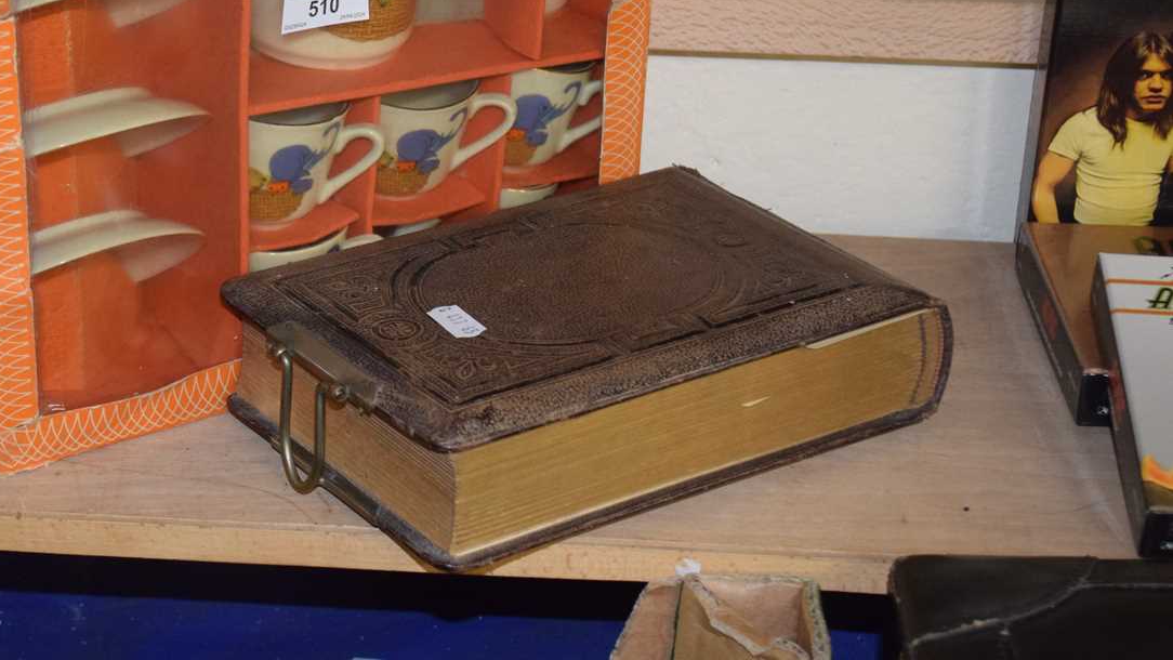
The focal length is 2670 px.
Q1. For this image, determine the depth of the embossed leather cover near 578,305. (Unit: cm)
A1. 128.1

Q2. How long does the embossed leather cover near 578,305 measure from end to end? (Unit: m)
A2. 0.335

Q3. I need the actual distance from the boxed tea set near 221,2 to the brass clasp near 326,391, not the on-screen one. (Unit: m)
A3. 0.187

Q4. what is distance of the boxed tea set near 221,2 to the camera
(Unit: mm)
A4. 1245

